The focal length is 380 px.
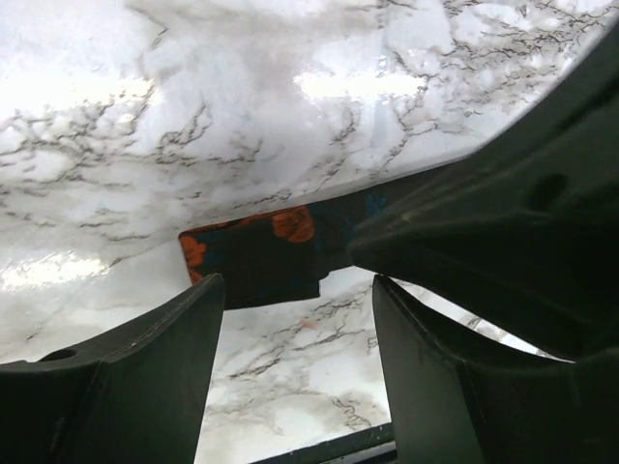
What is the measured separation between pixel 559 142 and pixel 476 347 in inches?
1.81

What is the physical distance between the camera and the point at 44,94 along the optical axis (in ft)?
0.519

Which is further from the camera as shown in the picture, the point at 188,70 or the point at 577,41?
the point at 577,41

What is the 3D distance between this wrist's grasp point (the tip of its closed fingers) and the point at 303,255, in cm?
2.8

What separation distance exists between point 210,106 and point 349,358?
0.568ft

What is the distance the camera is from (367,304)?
241 mm

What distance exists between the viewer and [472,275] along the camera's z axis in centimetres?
11.5

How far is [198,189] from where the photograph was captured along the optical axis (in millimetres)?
189

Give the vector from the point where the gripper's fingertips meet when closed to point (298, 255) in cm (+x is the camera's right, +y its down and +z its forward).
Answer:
(0.0, -1.0, 2.6)

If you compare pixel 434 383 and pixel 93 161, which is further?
pixel 93 161

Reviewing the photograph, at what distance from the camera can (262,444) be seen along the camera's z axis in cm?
24.1

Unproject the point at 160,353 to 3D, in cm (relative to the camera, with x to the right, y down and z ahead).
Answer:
(-3.5, 2.7, 8.7)

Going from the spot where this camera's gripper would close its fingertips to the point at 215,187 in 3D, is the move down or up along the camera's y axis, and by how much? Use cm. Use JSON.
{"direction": "up", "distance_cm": 4.4}

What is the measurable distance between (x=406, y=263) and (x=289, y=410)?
6.34 inches

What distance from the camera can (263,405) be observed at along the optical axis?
0.234 m

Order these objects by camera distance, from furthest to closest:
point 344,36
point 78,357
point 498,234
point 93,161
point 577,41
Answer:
point 577,41 → point 344,36 → point 93,161 → point 498,234 → point 78,357

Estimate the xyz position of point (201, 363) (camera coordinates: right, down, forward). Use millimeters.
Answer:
(-35, 40, 118)

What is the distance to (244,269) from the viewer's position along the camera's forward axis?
0.577 feet

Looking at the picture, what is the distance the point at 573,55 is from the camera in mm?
249

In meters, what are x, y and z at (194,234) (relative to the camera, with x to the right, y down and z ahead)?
(-0.054, -0.001, 0.174)

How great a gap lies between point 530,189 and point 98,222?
177 millimetres

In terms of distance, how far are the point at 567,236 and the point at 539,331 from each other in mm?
38

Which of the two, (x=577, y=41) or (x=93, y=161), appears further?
(x=577, y=41)

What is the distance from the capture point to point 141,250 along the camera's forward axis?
0.187 m

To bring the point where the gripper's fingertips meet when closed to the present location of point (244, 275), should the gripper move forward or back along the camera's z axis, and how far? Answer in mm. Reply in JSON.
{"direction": "forward", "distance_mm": 28}

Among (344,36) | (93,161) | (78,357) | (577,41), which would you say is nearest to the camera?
(78,357)

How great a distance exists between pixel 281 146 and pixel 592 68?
0.141 m
